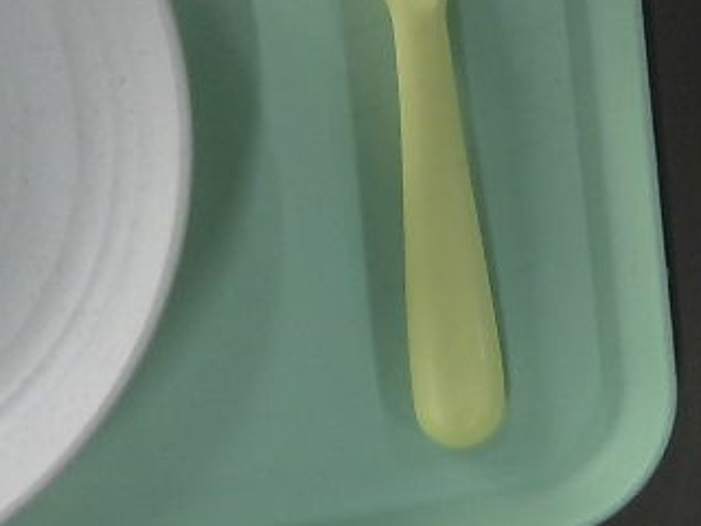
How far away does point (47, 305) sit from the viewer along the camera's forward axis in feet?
0.75

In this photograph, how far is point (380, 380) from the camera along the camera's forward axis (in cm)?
24.2

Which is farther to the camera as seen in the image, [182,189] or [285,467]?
[285,467]

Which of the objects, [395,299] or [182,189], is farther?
[395,299]

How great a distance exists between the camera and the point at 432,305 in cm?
23.1

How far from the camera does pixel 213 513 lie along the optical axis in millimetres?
243

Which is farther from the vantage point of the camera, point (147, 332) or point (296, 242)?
point (296, 242)

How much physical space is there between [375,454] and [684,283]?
8.6 centimetres

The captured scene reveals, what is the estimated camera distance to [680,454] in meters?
0.25

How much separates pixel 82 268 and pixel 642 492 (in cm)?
14.4

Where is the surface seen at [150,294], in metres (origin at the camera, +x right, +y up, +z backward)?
(-0.041, -0.006, -0.214)

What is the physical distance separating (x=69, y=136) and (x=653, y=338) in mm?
140

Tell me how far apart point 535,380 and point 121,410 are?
97 millimetres

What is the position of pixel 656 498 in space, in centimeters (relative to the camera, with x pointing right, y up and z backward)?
(7.7, -5.9, -25.0)

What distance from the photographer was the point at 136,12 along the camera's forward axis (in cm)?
20.9

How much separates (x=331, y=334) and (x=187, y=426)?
39mm

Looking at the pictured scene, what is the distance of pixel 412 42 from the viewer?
8.88 inches

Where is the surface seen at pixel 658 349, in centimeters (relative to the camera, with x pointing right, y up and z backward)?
(7.3, -2.1, -23.6)

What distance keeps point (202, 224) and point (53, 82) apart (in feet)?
0.14

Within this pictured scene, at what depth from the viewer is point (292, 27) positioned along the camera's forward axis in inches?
9.14

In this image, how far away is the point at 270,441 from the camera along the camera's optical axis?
0.793ft
